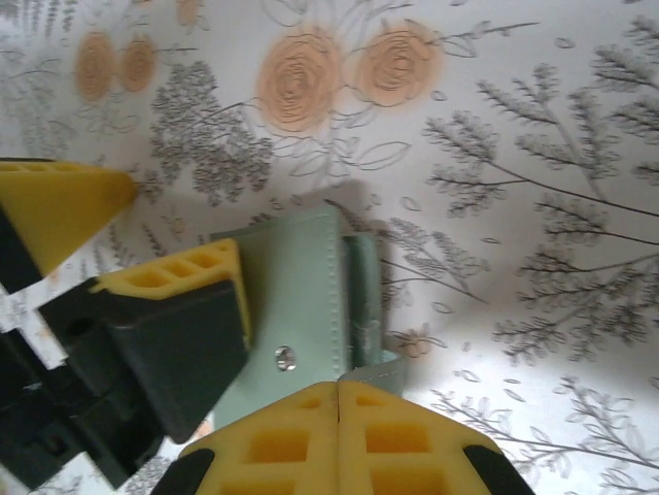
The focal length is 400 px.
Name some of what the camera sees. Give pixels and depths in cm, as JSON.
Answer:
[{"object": "card holder", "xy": [309, 277], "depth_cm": 13.9}]

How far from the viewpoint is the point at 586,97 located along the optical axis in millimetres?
113

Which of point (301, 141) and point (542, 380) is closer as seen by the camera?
point (542, 380)

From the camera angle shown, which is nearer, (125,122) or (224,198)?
(224,198)

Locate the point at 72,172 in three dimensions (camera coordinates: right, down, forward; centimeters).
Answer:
(-12.2, -3.5, 18.7)

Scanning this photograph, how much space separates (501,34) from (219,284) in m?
0.117

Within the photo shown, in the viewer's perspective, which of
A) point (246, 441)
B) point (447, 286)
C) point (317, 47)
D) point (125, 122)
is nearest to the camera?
point (246, 441)

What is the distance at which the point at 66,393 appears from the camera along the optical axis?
0.113 m

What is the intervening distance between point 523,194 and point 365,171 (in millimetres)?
54

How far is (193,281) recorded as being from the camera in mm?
123

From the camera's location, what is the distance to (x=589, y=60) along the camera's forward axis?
112 mm

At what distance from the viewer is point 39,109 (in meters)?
0.262

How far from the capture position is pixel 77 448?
128 mm

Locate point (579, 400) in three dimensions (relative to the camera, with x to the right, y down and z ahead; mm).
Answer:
(72, 45, 116)

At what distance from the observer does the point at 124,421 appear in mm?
118

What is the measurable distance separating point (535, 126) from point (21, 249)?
0.217 meters

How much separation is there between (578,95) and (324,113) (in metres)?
0.085

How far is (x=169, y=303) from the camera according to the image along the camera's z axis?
0.110 meters
